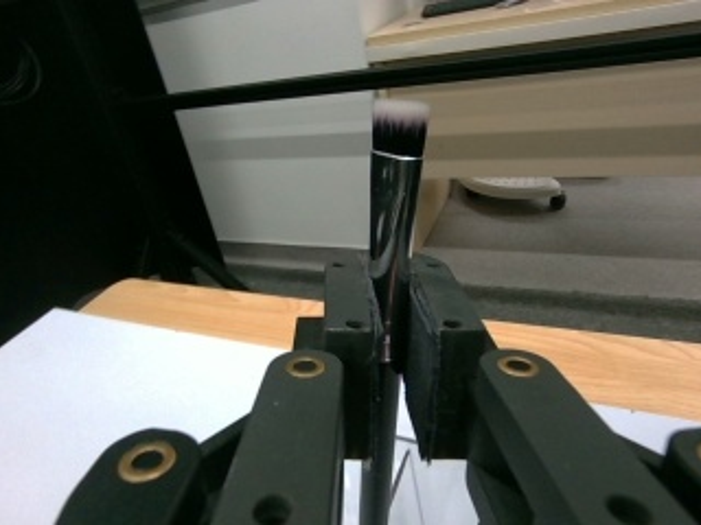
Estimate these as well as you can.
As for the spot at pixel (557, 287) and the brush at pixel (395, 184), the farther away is the spot at pixel (557, 287).
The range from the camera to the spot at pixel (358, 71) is 3.3 ft.
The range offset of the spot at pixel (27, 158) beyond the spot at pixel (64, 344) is 2.5 ft.
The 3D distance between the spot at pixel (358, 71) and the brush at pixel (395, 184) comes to 3.3 ft.
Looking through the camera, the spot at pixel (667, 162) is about 3.8 ft away.
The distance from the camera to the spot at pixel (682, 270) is 4.4 ft.
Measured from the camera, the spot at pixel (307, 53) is 4.3 ft away.
